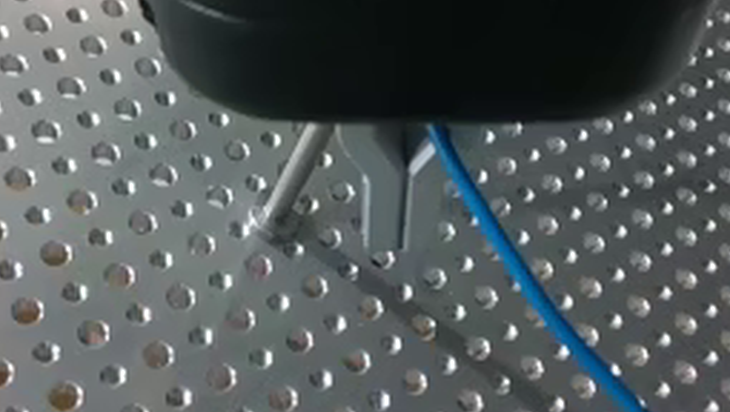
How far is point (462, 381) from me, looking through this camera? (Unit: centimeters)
The depth is 29.1 cm.
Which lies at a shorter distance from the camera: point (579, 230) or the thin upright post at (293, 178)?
Pretty sure it's the thin upright post at (293, 178).
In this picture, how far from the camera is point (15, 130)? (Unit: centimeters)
28.0 cm.
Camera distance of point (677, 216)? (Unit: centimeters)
That's 35.9 cm.
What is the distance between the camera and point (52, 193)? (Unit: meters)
Roughly 0.274 m from the viewpoint.
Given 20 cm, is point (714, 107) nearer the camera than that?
No
